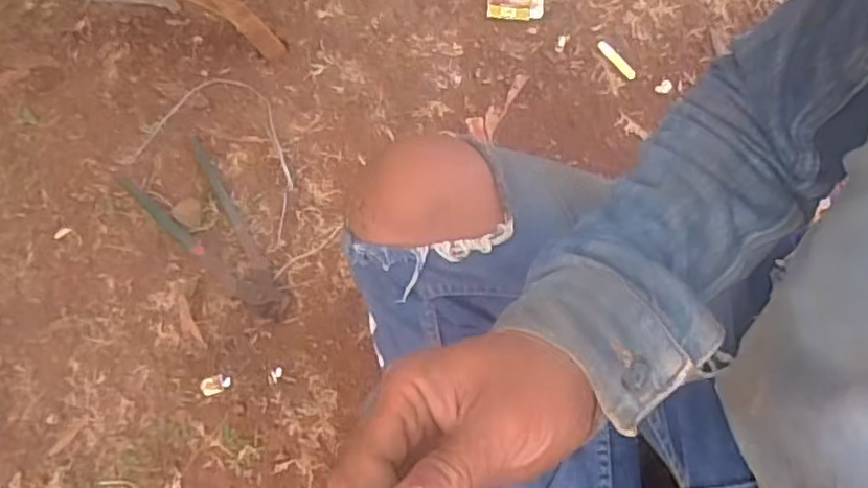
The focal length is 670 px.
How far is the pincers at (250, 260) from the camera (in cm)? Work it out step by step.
Opposite edges: (193, 143), (287, 307)
Actual size: about 19.6 cm
Size in pixels = sqrt((287 - 193)^2 + (307 - 143)^2) = 189 px
Distance from the camera = focal length * actual size / size in pixels = 670 * 19.6 / 189 = 69.5 cm
